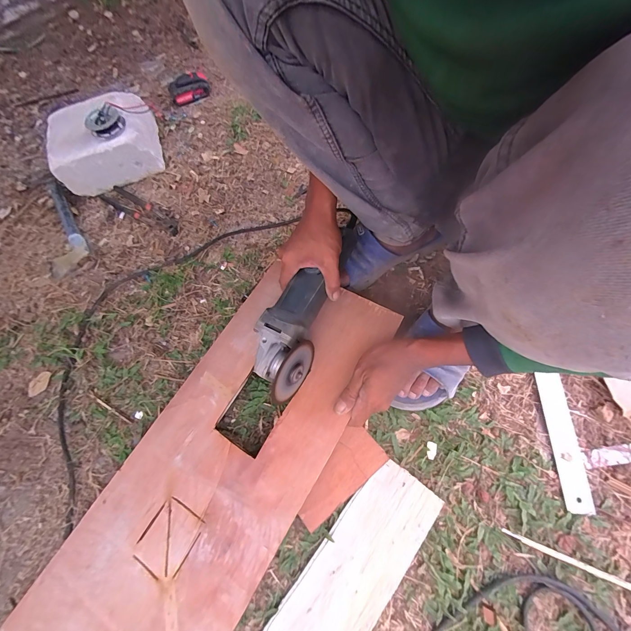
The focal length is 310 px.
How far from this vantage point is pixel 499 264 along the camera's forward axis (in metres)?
0.138

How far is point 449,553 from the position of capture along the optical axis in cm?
40.3

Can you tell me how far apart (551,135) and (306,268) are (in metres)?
0.359

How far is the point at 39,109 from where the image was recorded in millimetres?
900

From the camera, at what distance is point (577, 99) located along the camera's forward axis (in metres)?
0.105

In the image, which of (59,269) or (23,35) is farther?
(23,35)

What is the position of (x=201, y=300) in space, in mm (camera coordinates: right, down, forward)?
(-214, -28, 576)

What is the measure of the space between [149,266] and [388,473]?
0.564 meters

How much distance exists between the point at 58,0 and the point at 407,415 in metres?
1.845

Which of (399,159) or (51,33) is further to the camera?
(51,33)

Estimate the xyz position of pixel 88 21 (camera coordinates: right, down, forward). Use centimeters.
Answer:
(-80.3, -104.1, 109.1)

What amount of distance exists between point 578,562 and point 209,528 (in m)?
0.476

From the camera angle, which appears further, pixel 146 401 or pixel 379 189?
pixel 146 401

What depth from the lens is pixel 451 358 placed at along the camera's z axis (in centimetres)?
38.9

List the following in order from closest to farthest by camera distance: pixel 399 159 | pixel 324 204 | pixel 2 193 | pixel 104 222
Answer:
pixel 399 159, pixel 324 204, pixel 104 222, pixel 2 193

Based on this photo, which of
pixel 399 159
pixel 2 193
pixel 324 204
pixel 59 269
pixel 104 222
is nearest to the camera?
pixel 399 159

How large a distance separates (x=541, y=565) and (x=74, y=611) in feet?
1.931

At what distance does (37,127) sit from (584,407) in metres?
1.439

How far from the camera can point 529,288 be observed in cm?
12.5

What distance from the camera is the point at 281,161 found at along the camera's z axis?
719 millimetres

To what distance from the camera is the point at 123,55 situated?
1.010 meters

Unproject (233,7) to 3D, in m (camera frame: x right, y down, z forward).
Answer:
(-0.061, -0.229, 0.229)

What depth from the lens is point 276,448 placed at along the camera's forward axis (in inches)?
16.86
